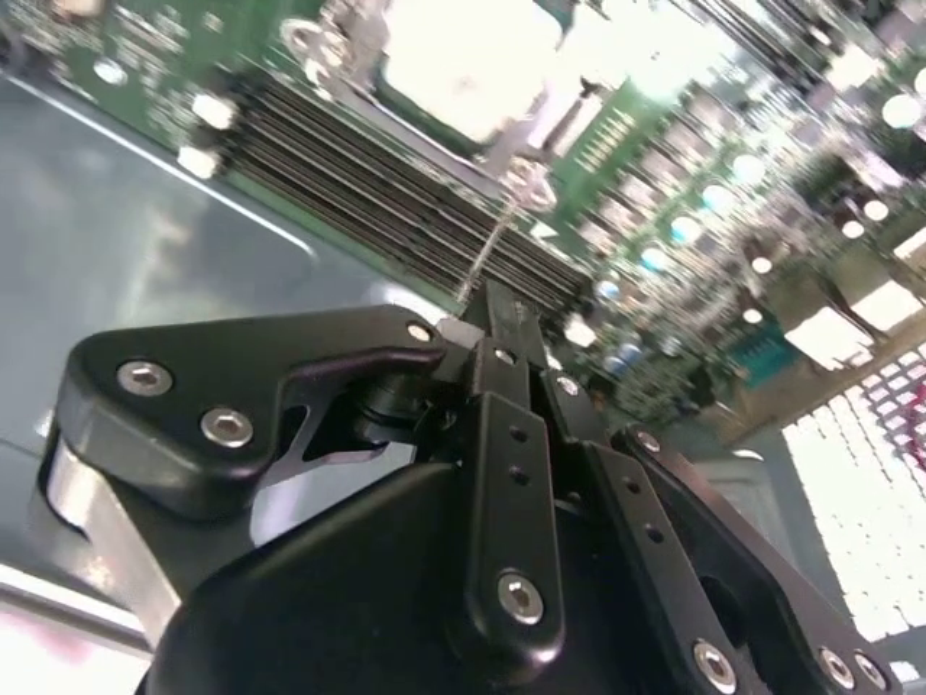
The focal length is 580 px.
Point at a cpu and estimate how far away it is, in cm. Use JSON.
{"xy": [460, 60], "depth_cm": 17.1}
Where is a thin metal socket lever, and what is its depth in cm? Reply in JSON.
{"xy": [482, 255], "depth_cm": 22.1}
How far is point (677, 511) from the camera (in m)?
0.11
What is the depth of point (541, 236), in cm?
21.5
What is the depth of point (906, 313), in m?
0.18
